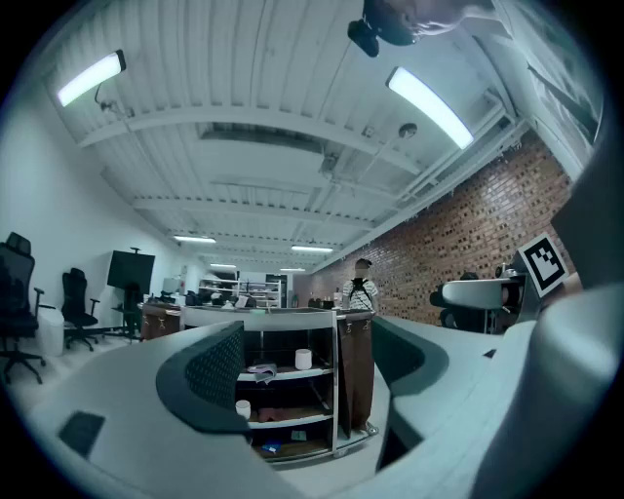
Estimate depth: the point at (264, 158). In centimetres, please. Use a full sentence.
The point at (264, 158) is at a depth of 148.2 centimetres.
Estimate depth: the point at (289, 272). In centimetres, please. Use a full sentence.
The point at (289, 272) is at a depth of 565.5 centimetres.
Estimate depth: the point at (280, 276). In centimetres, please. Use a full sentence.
The point at (280, 276) is at a depth of 547.0 centimetres.
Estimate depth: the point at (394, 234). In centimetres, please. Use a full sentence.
The point at (394, 234) is at a depth of 293.7 centimetres.
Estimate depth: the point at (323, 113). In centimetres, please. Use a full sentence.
The point at (323, 113) is at a depth of 128.0 centimetres.
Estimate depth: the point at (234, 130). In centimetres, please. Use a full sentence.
The point at (234, 130) is at a depth of 134.8 centimetres.
